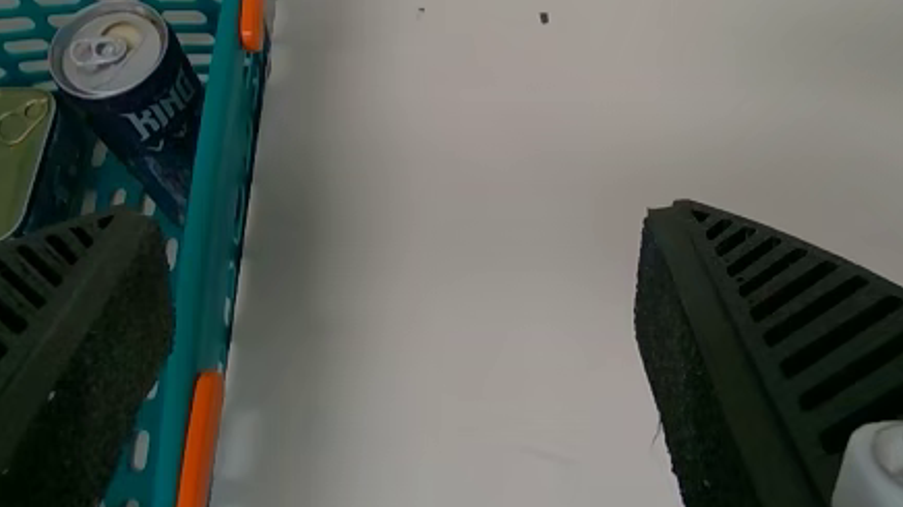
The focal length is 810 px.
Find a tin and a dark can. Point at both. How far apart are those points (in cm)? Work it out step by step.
Tin: at (13, 170), depth ≈ 46.1 cm
Dark can: at (119, 63), depth ≈ 36.4 cm
Difference across the image ≈ 11.4 cm
Depth difference = 46.1 - 36.4 = 9.7 cm
Distance = √(difference across the image² + depth difference²) = √(11.4² + 9.7²) = 15.0 cm
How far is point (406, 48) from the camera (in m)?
0.378
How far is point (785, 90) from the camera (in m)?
0.360
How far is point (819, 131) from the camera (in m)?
0.351
